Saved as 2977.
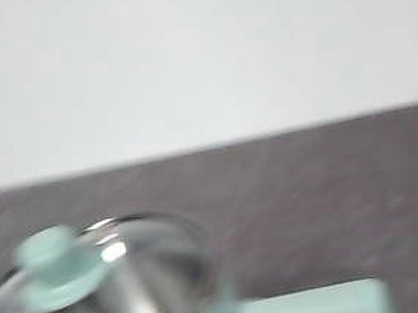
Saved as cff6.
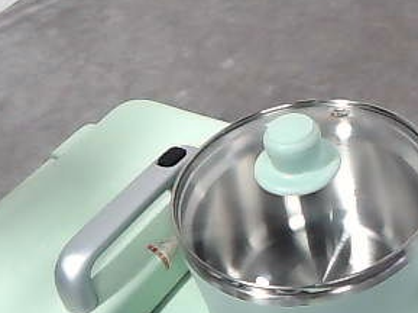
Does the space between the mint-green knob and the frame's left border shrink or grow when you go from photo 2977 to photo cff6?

grow

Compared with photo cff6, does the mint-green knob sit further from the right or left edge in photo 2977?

right

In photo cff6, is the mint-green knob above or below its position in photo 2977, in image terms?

above

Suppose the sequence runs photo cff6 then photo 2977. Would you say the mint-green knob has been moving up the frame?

no

